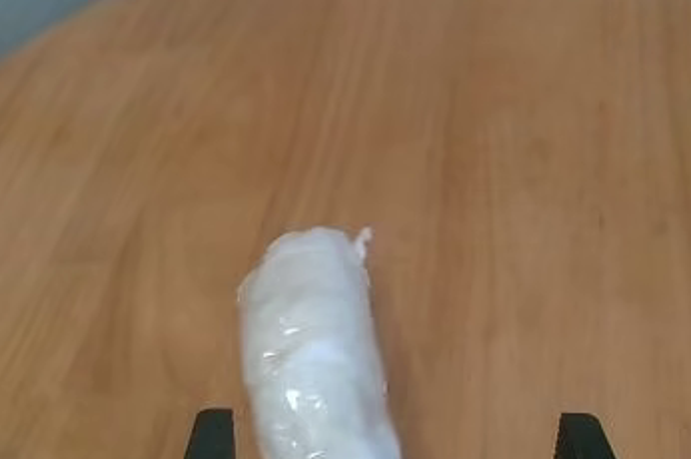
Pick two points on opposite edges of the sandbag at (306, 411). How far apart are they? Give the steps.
True size ≈ 4.4 cm
Edges: (254, 419), (388, 400)
Size in pixels = sqrt((388 - 254)^2 + (419 - 400)^2) = 135 px
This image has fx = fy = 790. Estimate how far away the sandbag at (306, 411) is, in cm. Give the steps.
Depth = focal length * true size / size in pixels = 790 * 4.4 / 135 = 25.7 cm
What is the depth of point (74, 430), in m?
0.326
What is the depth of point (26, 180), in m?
0.460
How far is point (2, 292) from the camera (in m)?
0.402
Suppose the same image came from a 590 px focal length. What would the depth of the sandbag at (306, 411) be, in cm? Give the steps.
Depth = focal length * true size / size in pixels = 590 * 4.4 / 135 = 19.2 cm
